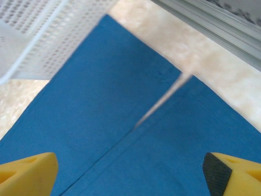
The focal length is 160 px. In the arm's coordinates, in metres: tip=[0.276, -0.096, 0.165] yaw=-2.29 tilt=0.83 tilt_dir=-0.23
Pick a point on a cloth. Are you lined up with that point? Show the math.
Cloth: at (122, 122)
Going straight down, the gripper lands at: (180, 149)
Error right in the picture ≈ -0.093 m
Error up in the picture ≈ 0.042 m
Picture right, in the arm's axes = (cos(yaw), sin(yaw)) = (cos(-2.29), sin(-2.29)) = (-0.659, -0.752)
Picture up, in the arm's axes = (-sin(yaw), cos(yaw)) = (0.752, -0.659)
Move = error right * picture right + error up * picture up = -0.093 * (-0.659, -0.752) + 0.042 * (0.752, -0.659) = (0.093, 0.042) m
Goal = tip + move = (0.276, -0.096) + (0.093, 0.042) = (0.369, -0.054) m
Length of the move = sqrt(0.093^2 + 0.042^2) = 0.102 m
Lined up (within 0.02 m)? 0.102 >= 0.02, so no
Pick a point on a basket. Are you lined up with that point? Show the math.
Basket: at (45, 37)
Going straight down, the gripper lands at: (180, 149)
Error right in the picture ≈ -0.193 m
Error up in the picture ≈ 0.184 m
Picture right, in the arm's axes = (cos(yaw), sin(yaw)) = (cos(-2.29), sin(-2.29)) = (-0.659, -0.752)
Picture up, in the arm's axes = (-sin(yaw), cos(yaw)) = (0.752, -0.659)
Move = error right * picture right + error up * picture up = -0.193 * (-0.659, -0.752) + 0.184 * (0.752, -0.659) = (0.266, 0.024) m
Goal = tip + move = (0.276, -0.096) + (0.266, 0.024) = (0.542, -0.072) m
Length of the move = sqrt(0.266^2 + 0.024^2) = 0.267 m
Lined up (within 0.02 m)? 0.267 >= 0.02, so no
